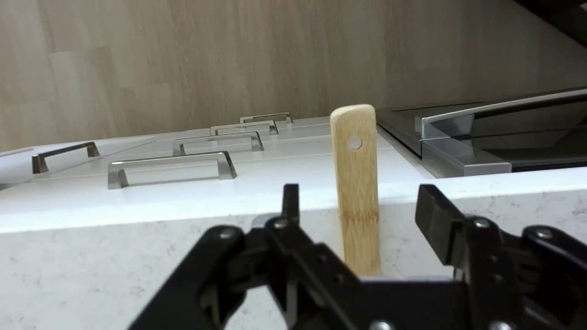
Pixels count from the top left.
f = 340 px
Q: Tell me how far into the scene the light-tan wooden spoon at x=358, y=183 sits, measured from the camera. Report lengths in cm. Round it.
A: Approximately 20 cm.
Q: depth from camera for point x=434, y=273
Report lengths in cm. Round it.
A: Close to 21 cm.
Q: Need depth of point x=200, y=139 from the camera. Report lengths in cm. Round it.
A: Close to 55 cm.
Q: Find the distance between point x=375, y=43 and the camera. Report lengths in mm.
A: Estimated at 1084 mm.
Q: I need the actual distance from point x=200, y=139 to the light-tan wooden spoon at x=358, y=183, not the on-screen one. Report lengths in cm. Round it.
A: It comes to 40 cm.
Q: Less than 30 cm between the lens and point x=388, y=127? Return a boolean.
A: False
